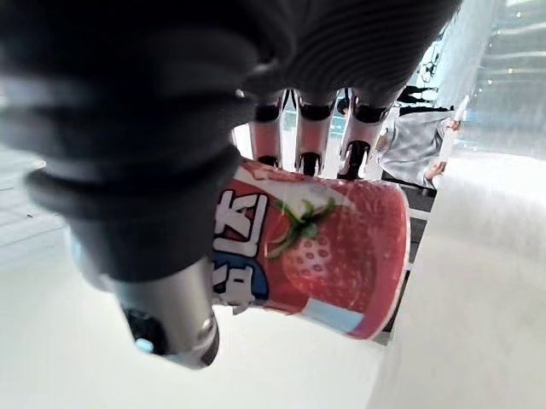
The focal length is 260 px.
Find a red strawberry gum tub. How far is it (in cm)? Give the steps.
Position in the image: (311, 247)
Opposite edges: (298, 314), (320, 179)
Size in pixels = √((320 − 298)² + (314 − 179)²) = 137 px
Physical size ≈ 5.3 cm
Distance from the camera = focal length × physical size / size in pixels = 260 × 5.3 / 137 = 10.1 cm
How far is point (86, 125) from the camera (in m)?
0.045
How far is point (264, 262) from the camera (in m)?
0.096
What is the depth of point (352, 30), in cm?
6.3
